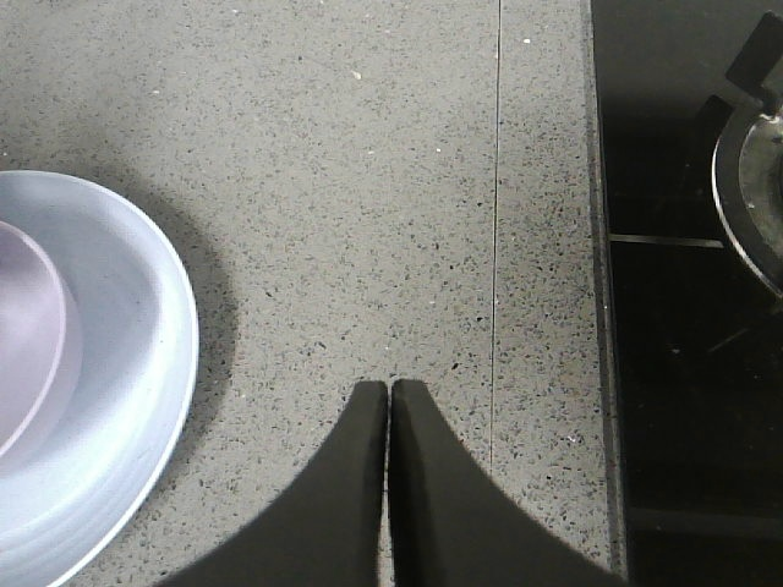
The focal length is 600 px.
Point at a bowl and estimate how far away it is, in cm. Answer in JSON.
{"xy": [39, 317], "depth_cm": 30.6}
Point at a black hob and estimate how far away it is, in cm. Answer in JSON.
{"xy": [697, 317], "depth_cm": 30.9}
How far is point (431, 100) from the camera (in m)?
0.382
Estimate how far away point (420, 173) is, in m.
0.357
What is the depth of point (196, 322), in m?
0.286
